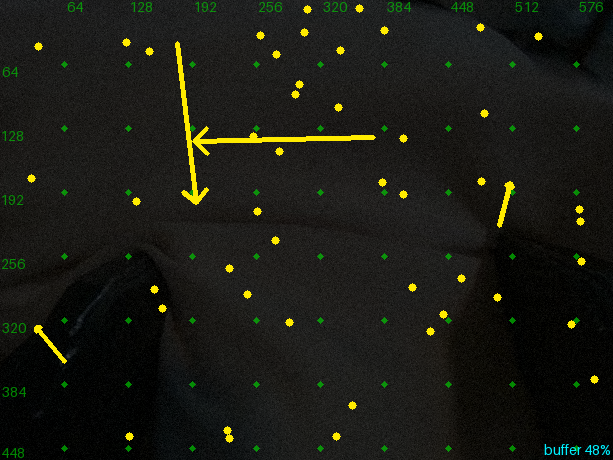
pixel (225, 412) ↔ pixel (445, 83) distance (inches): 4
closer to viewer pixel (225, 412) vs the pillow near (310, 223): pixel (225, 412)
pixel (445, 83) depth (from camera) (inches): 5
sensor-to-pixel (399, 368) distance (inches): 3
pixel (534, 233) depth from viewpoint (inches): 4
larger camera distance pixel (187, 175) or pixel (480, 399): pixel (187, 175)
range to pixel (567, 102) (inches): 4
